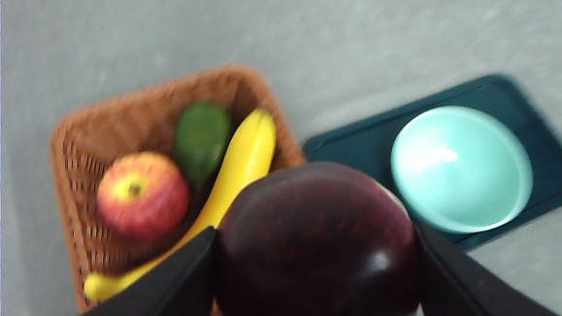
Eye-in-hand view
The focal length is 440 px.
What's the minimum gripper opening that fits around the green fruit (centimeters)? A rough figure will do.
4 centimetres or so.
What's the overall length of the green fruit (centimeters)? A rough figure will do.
close to 7 centimetres
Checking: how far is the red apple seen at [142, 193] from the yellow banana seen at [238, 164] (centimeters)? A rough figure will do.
Around 8 centimetres.
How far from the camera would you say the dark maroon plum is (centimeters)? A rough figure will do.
Its depth is about 9 centimetres.
